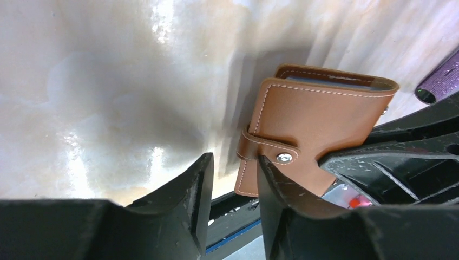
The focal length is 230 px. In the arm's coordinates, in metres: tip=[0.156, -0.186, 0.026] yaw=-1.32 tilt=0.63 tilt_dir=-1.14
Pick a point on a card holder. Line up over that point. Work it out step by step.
Card holder: at (321, 105)
Where the gripper would land: (219, 145)
Error right in the image ≈ 0.042 m
Error up in the image ≈ 0.039 m
Image right, in the arm's axes = (cos(yaw), sin(yaw)) = (cos(-1.32), sin(-1.32)) = (0.248, -0.969)
Image up, in the arm's axes = (-sin(yaw), cos(yaw)) = (0.969, 0.248)
Move = error right × image right + error up × image up = 0.042 × (0.248, -0.969) + 0.039 × (0.969, 0.248) = (0.048, -0.031) m
New position = tip + move = (0.156, -0.186) + (0.048, -0.031) = (0.204, -0.217) m
Length of the move = √(0.048² + (-0.031)²) = 0.057 m
Lined up before moving (within 0.02 m)? 0.057 ≥ 0.02, so no
